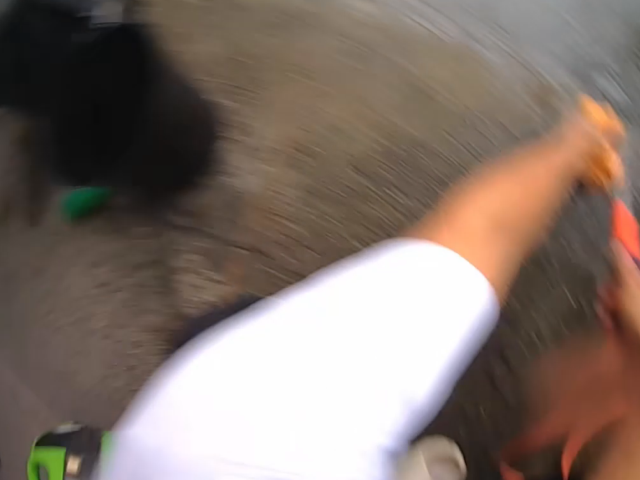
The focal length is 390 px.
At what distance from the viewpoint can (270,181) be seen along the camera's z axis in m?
0.659

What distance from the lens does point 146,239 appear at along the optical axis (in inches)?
28.65

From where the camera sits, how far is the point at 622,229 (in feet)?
1.152

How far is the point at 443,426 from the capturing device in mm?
619

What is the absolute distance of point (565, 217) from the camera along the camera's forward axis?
1.856ft

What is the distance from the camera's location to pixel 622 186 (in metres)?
0.420

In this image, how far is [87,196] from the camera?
767 mm

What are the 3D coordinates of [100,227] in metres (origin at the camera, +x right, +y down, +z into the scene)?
(-0.482, -0.029, 0.759)

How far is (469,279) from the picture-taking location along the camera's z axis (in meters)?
0.236

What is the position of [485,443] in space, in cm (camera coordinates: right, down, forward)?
(29.0, 37.5, 60.0)

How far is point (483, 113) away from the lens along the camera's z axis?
0.600m

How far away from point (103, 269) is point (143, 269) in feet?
0.377

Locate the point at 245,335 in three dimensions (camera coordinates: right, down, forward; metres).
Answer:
(-0.037, 0.045, 0.183)
